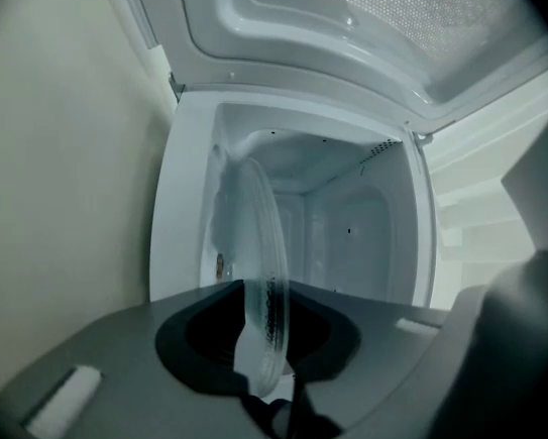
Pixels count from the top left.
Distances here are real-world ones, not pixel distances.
| est. distance the spot at (169, 140) to the spot at (179, 199) | 0.039 metres |
| the spot at (179, 199) distance from lens | 0.074 metres |
| depth excess of the spot at (292, 116) over the spot at (123, 225) | 0.037 metres |
| distance from camera to the spot at (330, 84) | 0.075 metres |
| camera-to-spot at (169, 140) distance | 0.073 metres |
